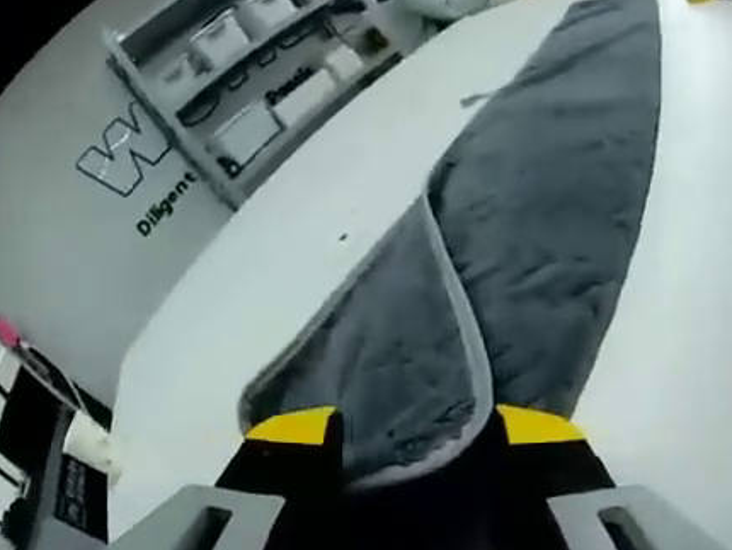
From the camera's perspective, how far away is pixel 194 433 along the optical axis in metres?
0.287

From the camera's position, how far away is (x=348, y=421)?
173 millimetres

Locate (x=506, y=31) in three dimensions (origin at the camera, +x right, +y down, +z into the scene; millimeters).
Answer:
(261, -474, 546)

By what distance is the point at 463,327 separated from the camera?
0.540ft

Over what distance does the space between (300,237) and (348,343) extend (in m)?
0.229

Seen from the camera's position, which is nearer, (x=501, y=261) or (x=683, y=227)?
(x=683, y=227)

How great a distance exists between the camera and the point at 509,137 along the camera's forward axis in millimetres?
257

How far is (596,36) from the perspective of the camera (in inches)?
11.04

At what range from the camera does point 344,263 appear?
30.7cm

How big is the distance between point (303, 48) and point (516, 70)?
2644mm

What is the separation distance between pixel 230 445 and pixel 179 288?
1.970 feet

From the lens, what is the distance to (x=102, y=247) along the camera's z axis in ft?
6.397

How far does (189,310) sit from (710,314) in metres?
0.639

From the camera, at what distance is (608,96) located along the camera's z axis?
0.207 metres

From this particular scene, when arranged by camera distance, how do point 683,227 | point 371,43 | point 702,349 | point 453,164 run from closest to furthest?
point 702,349 → point 683,227 → point 453,164 → point 371,43

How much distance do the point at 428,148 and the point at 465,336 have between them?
0.256 m

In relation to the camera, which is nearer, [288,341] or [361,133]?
[288,341]

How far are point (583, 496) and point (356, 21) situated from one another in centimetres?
326.6

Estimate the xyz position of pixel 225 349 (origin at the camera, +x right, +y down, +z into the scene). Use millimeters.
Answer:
(-149, 79, 355)

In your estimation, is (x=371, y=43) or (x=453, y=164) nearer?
(x=453, y=164)

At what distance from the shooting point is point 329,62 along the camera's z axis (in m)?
2.189

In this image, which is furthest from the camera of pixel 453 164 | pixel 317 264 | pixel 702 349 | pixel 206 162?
pixel 206 162

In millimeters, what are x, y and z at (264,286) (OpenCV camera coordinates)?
(-113, 14, 392)
